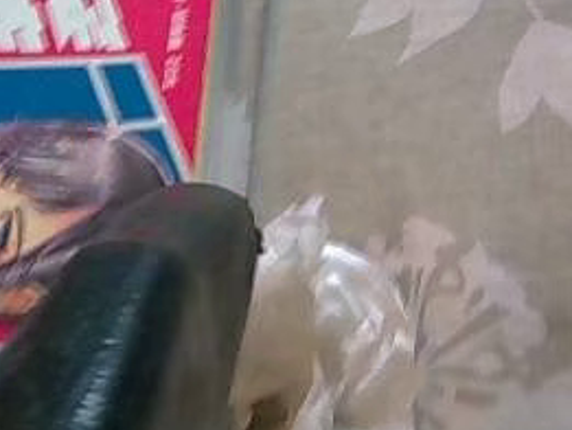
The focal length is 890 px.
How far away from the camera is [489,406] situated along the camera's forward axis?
16.6 cm

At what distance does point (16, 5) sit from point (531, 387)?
0.147 metres

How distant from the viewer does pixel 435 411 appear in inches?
6.57

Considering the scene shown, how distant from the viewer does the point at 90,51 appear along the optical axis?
209mm

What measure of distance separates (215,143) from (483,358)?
7.5cm

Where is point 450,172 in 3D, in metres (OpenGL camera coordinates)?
(0.036, 0.009, -0.191)

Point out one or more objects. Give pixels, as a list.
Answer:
- clear wrapper (332, 378)

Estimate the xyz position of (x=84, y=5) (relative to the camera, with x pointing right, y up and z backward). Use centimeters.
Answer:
(-4.6, 4.8, -21.6)

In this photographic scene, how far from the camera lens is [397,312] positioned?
0.172m

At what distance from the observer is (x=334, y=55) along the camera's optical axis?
21.1cm

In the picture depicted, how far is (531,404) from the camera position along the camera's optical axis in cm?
16.5

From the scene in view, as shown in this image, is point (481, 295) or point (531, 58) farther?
point (531, 58)

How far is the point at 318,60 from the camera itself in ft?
0.693

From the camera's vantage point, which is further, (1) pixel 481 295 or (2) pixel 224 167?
(2) pixel 224 167

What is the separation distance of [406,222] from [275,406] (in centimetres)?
4.7

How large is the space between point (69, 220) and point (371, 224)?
6.1 cm

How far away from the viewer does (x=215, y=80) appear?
0.207 metres

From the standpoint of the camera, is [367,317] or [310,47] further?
[310,47]
